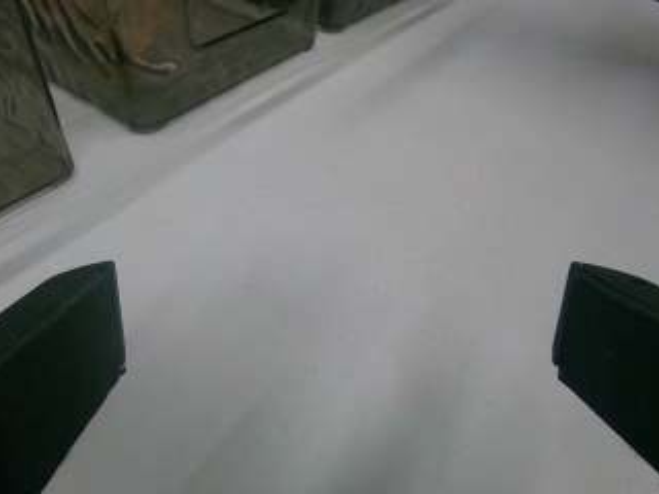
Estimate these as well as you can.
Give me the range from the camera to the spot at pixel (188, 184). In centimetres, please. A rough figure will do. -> approx. 20cm
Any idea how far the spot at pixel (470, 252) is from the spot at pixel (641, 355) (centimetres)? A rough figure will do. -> approx. 12cm
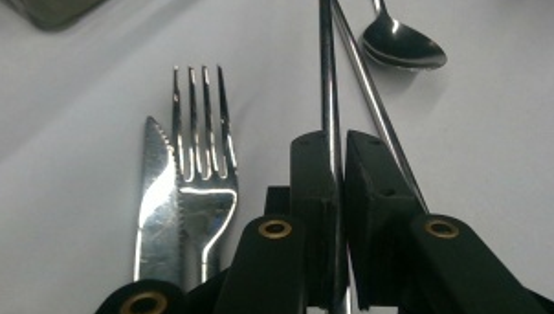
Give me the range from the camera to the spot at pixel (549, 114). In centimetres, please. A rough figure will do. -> approx. 19cm
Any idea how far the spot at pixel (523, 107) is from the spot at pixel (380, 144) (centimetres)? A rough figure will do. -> approx. 14cm
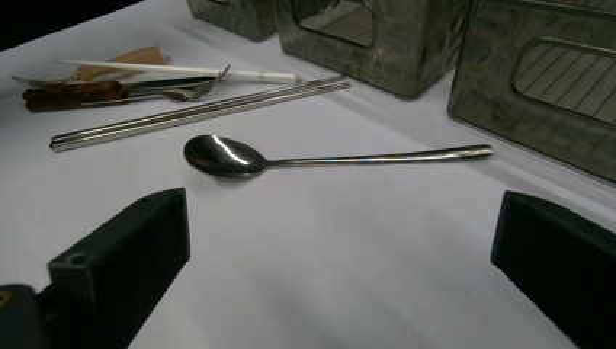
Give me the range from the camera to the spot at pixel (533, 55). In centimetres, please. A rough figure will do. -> approx. 24cm
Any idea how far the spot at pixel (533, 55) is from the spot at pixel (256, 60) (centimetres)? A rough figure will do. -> approx. 23cm
